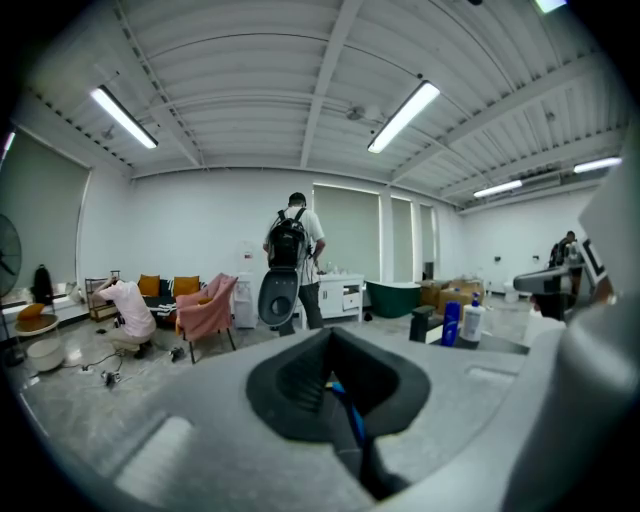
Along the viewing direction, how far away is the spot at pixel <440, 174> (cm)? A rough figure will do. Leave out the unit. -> 264
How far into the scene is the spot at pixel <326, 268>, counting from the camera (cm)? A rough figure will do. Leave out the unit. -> 268
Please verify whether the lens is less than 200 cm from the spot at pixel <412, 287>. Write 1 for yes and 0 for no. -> 0
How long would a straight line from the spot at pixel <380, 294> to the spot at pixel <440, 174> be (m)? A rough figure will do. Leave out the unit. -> 2.93
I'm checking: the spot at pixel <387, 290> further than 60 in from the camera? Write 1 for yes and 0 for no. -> 1
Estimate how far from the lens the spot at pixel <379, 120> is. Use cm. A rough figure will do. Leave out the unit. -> 148
